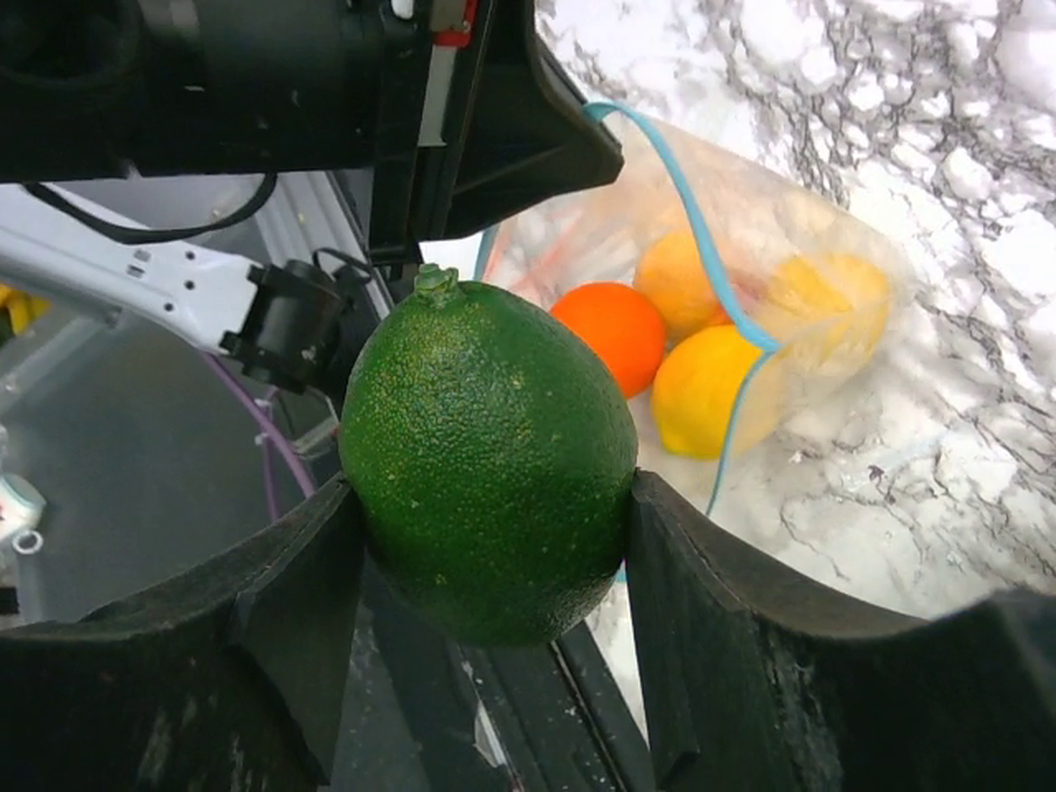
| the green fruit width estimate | 6.7 cm |
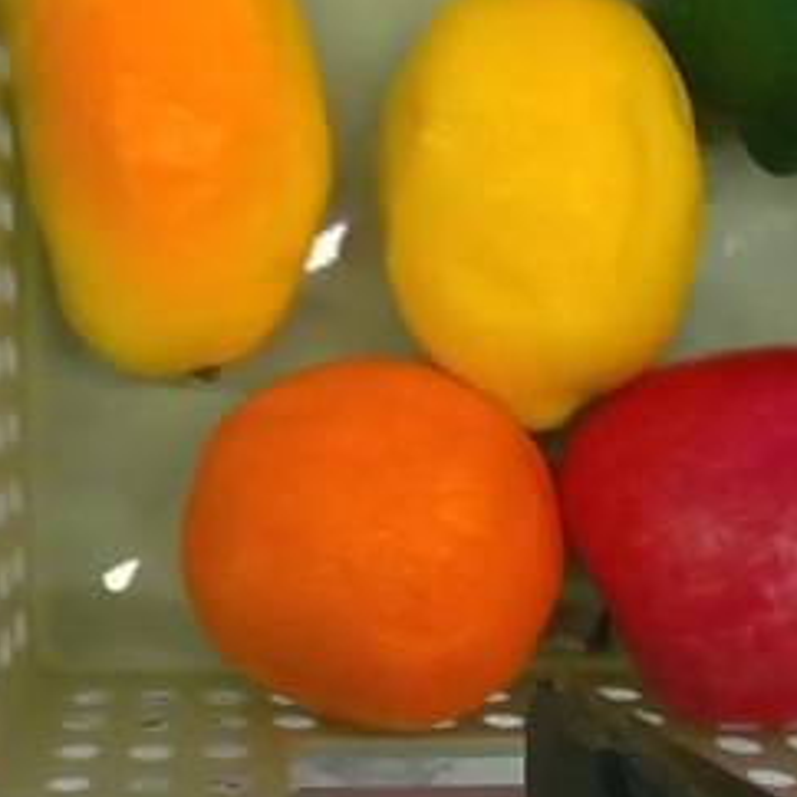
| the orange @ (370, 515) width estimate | 7.2 cm |
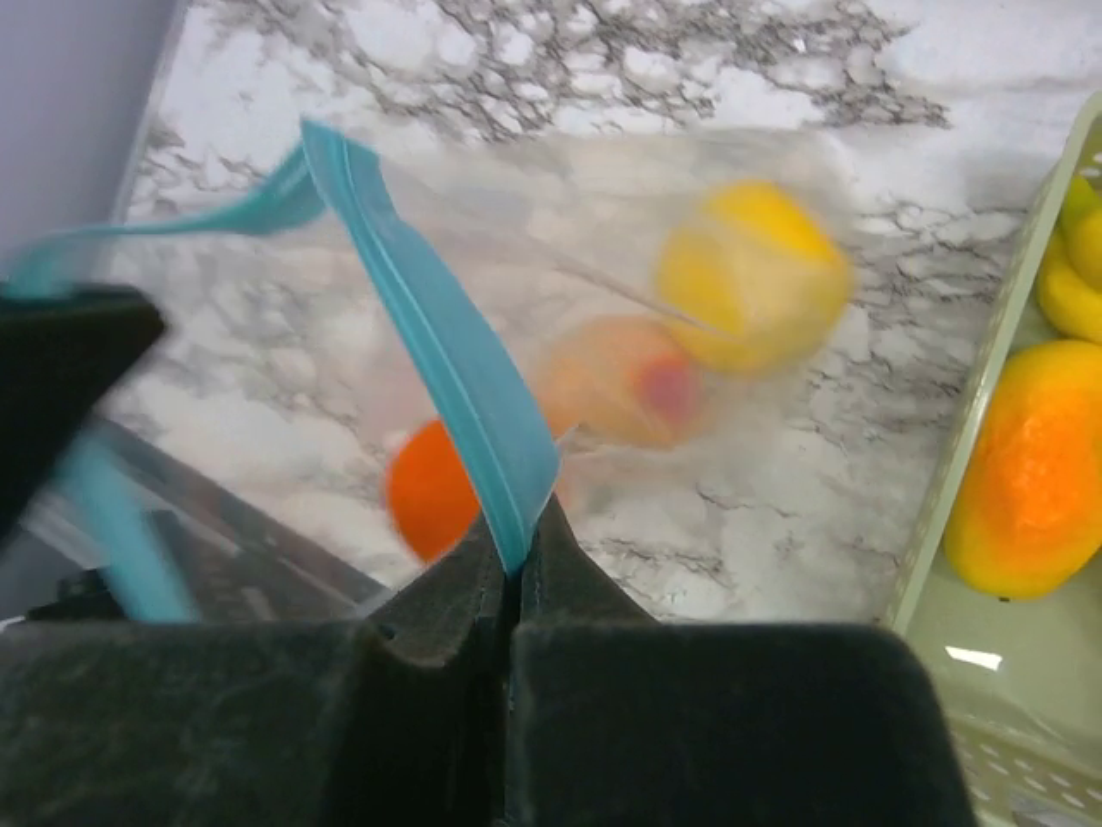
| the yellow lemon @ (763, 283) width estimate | 9.6 cm |
